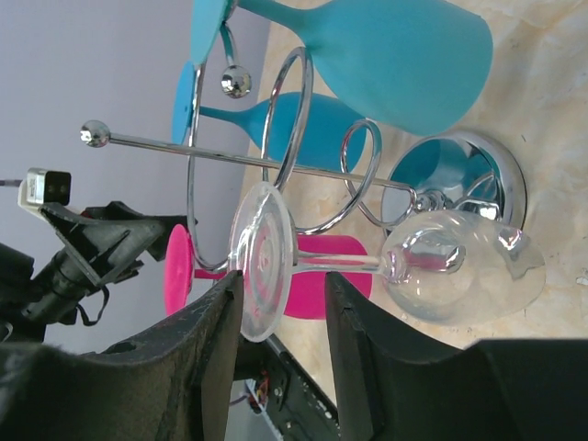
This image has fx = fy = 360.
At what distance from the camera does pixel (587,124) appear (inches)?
Roughly 10.1 in.

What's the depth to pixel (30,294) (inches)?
Roughly 15.9 in.

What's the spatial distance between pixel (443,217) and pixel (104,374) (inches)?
Roughly 7.3 in.

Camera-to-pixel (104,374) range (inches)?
Roughly 1.6 in.

